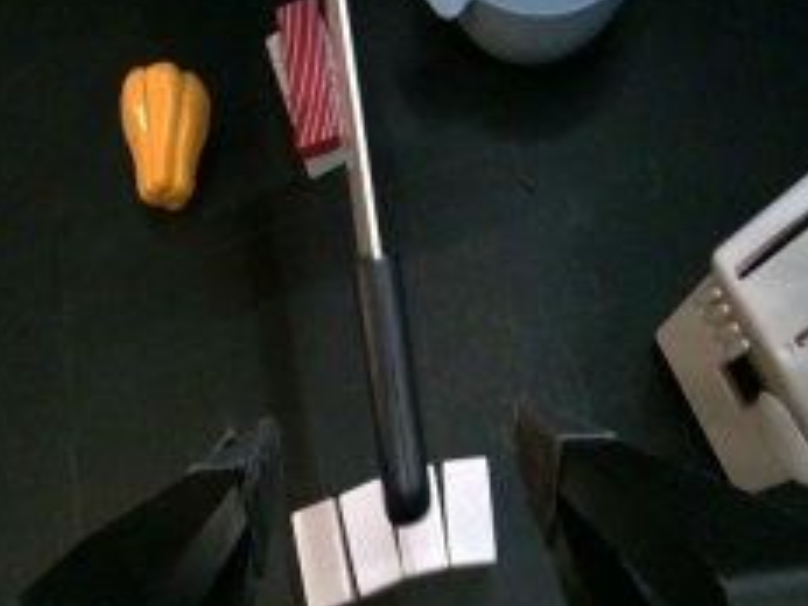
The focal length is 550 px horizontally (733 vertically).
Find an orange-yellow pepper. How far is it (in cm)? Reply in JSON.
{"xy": [162, 106], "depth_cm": 33.4}
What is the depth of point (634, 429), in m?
0.30
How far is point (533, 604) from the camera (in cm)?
28.2
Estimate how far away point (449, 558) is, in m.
0.25
